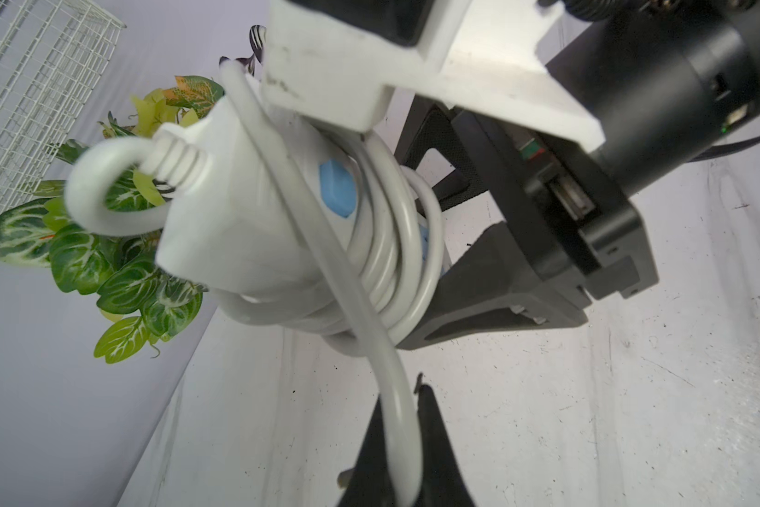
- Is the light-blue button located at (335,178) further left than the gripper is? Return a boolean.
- True
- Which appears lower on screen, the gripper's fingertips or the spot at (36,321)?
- The gripper's fingertips
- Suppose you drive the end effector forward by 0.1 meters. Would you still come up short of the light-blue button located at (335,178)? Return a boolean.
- False
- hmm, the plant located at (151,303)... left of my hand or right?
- Left
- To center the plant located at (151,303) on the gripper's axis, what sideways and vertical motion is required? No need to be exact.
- Left 0.25 meters / down 0.11 meters
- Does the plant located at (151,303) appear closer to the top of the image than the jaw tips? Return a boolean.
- True
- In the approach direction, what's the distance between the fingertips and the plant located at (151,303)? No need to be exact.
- 0.17 meters
